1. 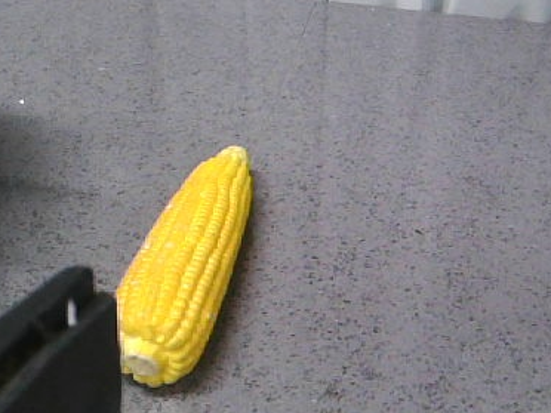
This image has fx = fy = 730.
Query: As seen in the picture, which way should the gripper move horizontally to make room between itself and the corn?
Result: Right
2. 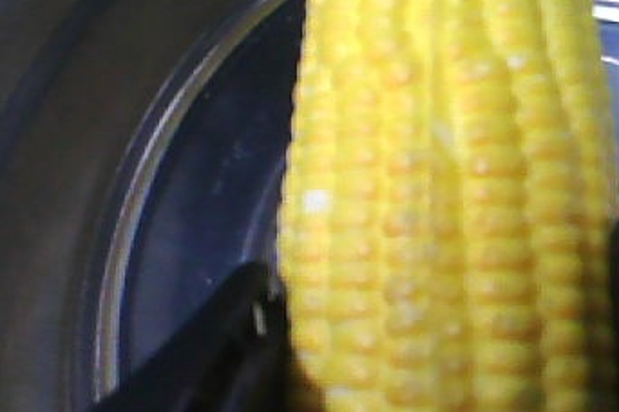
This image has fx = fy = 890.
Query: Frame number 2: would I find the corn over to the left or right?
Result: Right
